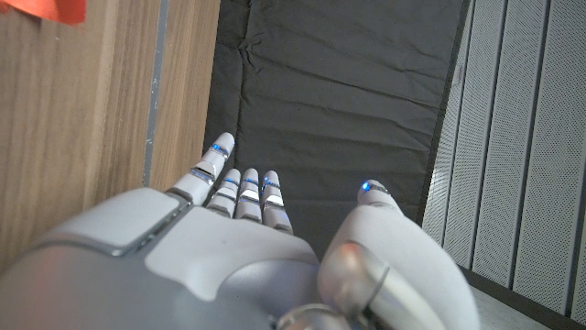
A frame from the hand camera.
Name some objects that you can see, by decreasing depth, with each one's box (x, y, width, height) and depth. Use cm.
1. perforated metal panel: [422, 1, 51, 244]; 152.9 cm
2. perforated metal panel: [444, 0, 61, 269]; 129.2 cm
3. perforated metal panel: [472, 0, 75, 287]; 115.0 cm
4. black fabric sheet: [205, 0, 262, 257]; 67.8 cm

